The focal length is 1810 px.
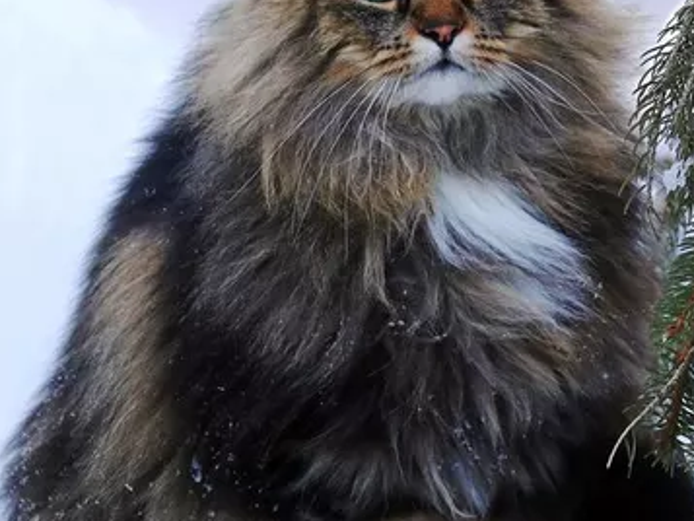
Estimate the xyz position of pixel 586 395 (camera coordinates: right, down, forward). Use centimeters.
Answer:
(36, 20, 267)

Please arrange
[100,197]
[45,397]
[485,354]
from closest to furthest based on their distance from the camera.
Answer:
[485,354]
[45,397]
[100,197]

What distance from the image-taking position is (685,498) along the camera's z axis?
2896 millimetres

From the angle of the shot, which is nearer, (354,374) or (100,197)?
(354,374)

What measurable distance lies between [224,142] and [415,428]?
1.83 ft

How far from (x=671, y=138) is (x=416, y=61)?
486 millimetres

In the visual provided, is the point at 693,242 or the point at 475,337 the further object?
the point at 475,337

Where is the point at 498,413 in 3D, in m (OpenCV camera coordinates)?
(0.22, 0.22, 2.61)

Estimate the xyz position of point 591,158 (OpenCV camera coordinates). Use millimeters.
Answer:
(379, -158, 2792)

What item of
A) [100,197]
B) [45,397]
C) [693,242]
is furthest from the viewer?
[100,197]

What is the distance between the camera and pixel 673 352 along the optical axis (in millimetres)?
2201

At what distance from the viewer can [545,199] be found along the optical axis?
274cm

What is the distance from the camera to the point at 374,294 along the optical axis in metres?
2.61

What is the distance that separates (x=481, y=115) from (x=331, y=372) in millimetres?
470

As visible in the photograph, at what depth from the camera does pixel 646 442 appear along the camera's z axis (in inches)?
110

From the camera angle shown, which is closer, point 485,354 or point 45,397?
point 485,354

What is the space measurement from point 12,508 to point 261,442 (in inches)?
27.7

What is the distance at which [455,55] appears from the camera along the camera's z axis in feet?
8.76

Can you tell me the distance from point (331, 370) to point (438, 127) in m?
0.41

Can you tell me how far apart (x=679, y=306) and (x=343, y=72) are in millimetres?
748

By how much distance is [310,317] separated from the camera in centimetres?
260

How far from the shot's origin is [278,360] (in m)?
2.60

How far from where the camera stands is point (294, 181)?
270 centimetres
